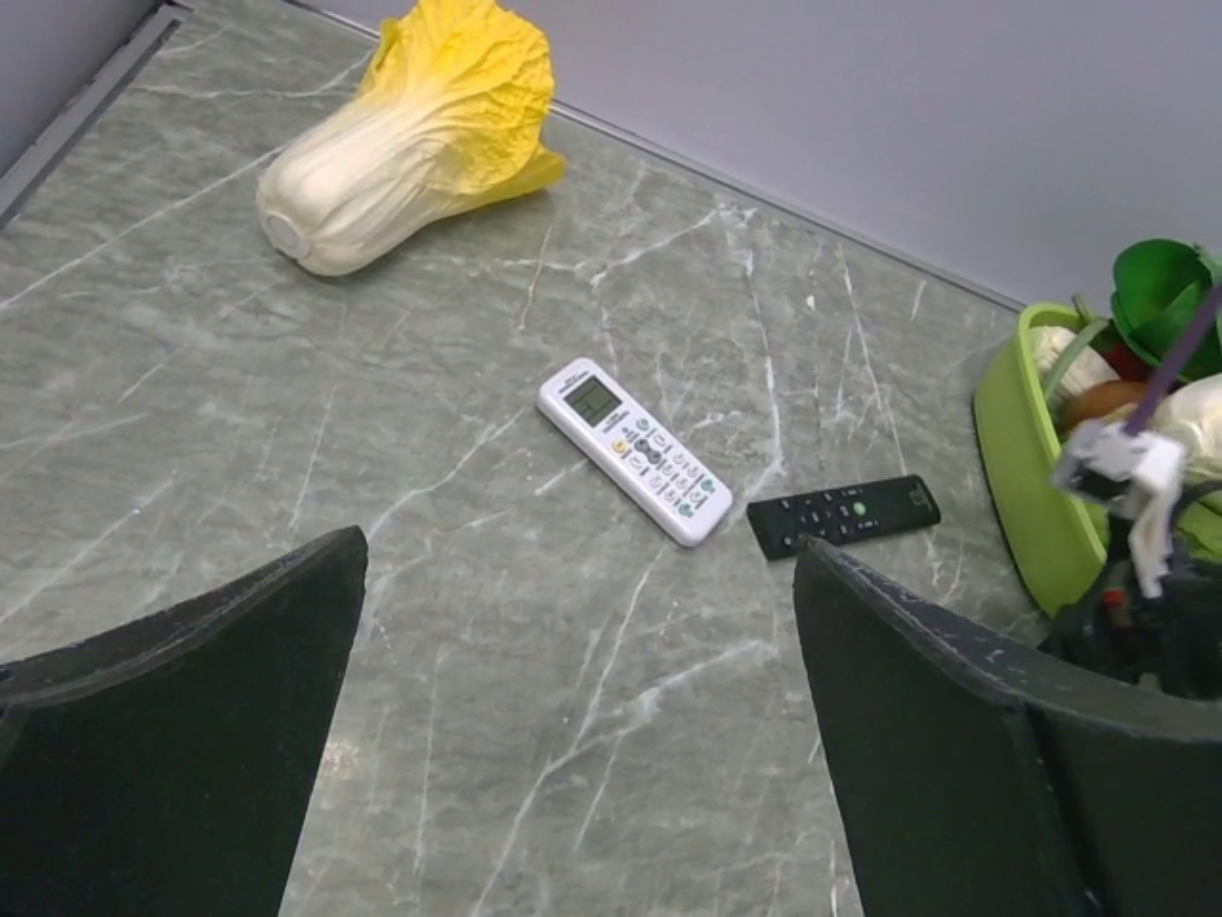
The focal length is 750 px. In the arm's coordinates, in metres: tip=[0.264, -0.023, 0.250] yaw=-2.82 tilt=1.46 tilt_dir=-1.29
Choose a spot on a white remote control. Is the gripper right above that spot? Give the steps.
White remote control: pixel (621, 438)
Spot straight below the gripper: (400, 767)
Offset right in the image ≈ 0.095 m
Offset up in the image ≈ 0.190 m
Image right, in the arm's axes = (cos(yaw), sin(yaw)) = (cos(-2.82), sin(-2.82)) = (-0.949, -0.316)
Image up, in the arm's axes = (-sin(yaw), cos(yaw)) = (0.316, -0.949)
Move = offset right × image right + offset up × image up = 0.095 × (-0.949, -0.316) + 0.190 × (0.316, -0.949) = (-0.030, -0.210) m
Goal = tip + move = (0.264, -0.023) + (-0.030, -0.210) = (0.234, -0.233) m
Distance to move = √((-0.030)² + (-0.210)²) = 0.212 m
Lined up (within 0.02 m)? 0.212 ≥ 0.02, so no
